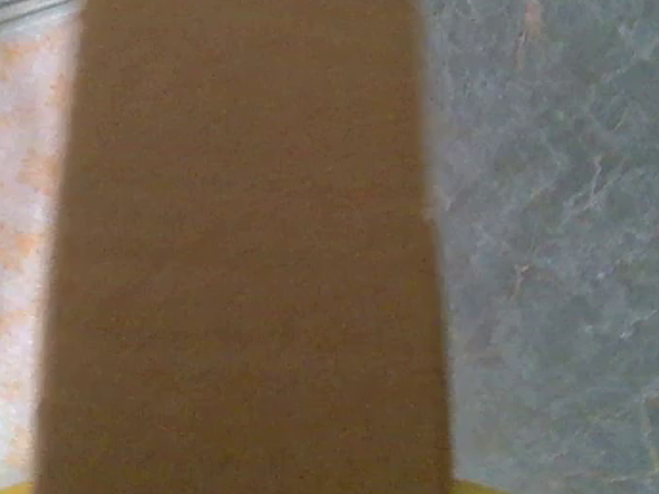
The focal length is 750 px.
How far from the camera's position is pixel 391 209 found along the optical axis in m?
0.084

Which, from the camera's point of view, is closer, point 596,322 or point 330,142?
point 330,142

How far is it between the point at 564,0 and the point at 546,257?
0.461 feet

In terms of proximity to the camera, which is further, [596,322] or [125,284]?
[596,322]

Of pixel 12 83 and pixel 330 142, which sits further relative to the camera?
pixel 12 83

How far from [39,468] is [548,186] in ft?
1.156

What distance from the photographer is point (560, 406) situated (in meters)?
0.464

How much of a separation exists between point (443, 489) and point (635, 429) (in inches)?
14.32

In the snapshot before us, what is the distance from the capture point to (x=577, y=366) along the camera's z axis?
431 millimetres

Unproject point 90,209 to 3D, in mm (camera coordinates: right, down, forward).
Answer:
(-25, -4, 77)

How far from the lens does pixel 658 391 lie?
381 mm

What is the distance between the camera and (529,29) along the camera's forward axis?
35.6cm

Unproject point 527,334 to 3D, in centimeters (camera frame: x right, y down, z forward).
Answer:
(11.6, 5.2, 46.4)

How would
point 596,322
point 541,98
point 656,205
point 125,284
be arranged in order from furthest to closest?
point 596,322, point 541,98, point 656,205, point 125,284

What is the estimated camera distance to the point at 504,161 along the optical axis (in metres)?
0.416

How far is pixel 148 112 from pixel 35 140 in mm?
814

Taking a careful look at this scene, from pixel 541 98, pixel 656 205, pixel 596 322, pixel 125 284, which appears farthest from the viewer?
pixel 596 322

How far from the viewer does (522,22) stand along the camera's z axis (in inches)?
14.08

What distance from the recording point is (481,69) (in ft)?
1.313

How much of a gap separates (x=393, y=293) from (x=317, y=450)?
0.018 meters

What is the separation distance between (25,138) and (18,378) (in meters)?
0.270

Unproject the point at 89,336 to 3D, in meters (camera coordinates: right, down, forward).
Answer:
(-0.024, 0.009, 0.074)

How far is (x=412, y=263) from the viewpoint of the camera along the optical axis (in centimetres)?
8.4
